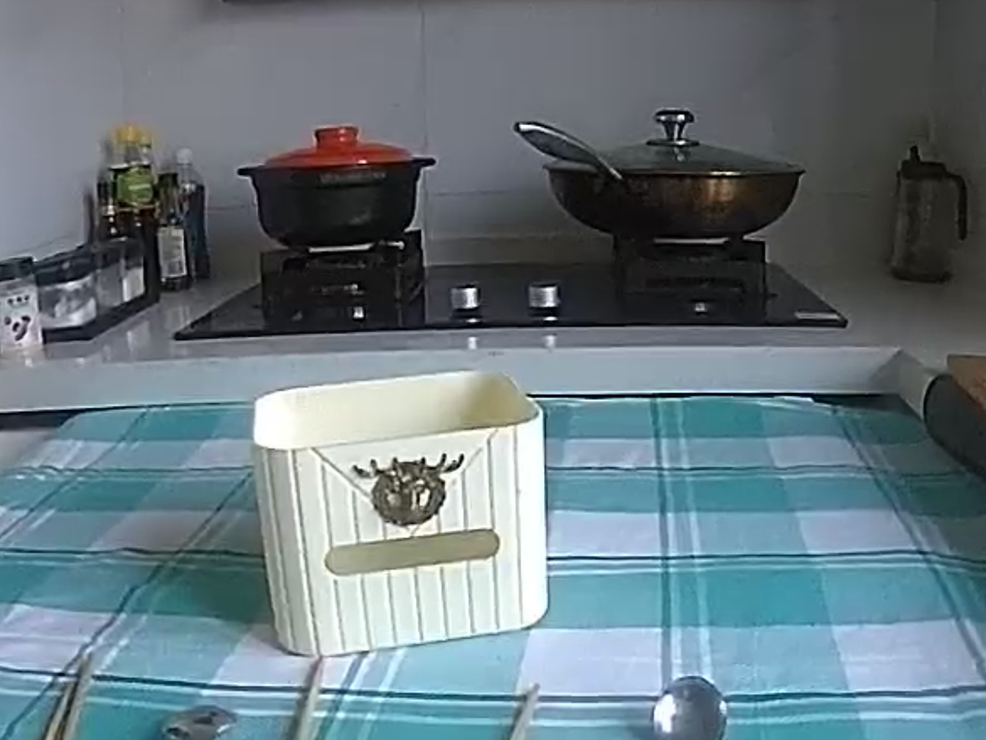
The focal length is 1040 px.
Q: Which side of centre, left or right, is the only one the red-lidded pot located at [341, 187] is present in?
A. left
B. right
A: A
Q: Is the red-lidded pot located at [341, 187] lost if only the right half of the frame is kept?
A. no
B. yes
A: B
